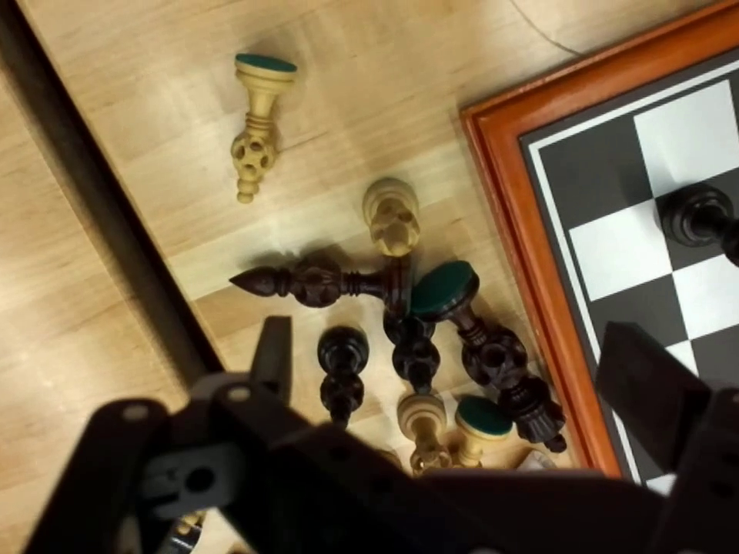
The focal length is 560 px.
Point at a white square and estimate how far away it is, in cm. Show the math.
Location: (688, 129)
Edges: (677, 99), (705, 179)
Span in pixels = sqrt((705 - 677)**2 + (179 - 99)**2) = 85 px
Physical span ~ 3.8 cm
Depth = focal length * physical span / span in pixels = 560 * 3.8 / 85 = 25.0 cm
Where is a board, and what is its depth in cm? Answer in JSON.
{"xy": [726, 125], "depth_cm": 24.2}
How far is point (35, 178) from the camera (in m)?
0.28
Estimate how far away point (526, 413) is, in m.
0.29
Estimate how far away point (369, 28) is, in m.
0.25
